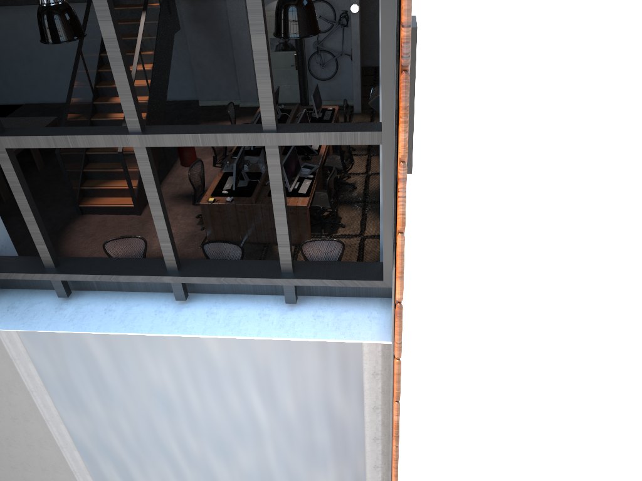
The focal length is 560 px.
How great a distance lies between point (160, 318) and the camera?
303cm

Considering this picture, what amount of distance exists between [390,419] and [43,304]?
2.44 metres

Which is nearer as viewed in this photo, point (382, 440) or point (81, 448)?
point (382, 440)

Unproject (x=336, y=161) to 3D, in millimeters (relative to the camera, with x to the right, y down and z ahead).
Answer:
(286, -1468, 10370)

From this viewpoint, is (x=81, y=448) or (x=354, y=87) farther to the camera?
(x=354, y=87)

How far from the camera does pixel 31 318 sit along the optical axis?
10.2ft

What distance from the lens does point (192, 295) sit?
3174 mm

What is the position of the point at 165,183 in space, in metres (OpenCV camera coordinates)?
(-3.09, -1.14, 11.08)

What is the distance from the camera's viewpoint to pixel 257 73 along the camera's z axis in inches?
90.7

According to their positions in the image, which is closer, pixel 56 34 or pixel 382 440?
pixel 382 440

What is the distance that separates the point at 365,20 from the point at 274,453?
45.2 ft

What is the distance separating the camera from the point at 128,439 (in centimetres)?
452

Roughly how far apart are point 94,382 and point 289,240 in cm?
231

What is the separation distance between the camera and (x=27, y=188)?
2.82 m

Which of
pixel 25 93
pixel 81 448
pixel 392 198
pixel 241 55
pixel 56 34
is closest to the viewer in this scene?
pixel 392 198

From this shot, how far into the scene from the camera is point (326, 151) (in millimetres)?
10876

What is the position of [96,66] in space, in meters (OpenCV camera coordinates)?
(-4.34, -3.38, 10.76)

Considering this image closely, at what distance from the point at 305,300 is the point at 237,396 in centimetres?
137

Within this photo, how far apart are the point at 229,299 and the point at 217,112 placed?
1169 cm

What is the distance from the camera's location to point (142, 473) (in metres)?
4.80

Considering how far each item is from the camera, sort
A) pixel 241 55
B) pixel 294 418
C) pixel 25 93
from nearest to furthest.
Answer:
pixel 294 418, pixel 241 55, pixel 25 93

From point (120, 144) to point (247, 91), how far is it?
12.0 meters

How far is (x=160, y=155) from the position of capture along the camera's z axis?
12179mm
